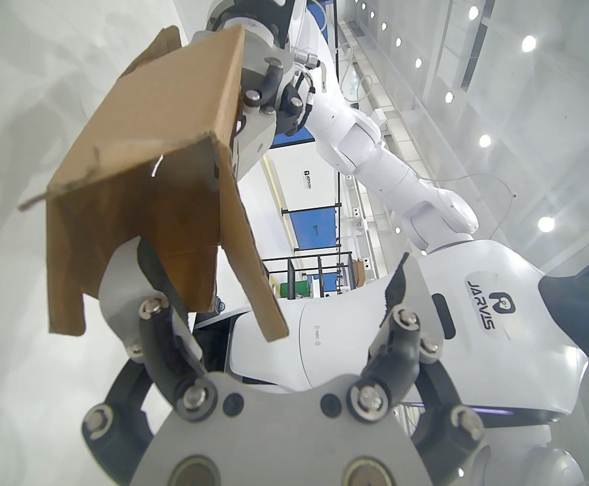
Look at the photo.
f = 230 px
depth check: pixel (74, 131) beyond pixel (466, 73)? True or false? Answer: false
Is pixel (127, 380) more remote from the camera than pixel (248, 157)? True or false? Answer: false
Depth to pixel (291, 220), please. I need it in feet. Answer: 13.5
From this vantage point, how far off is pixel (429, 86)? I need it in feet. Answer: 15.0
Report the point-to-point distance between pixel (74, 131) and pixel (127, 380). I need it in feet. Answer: 0.8
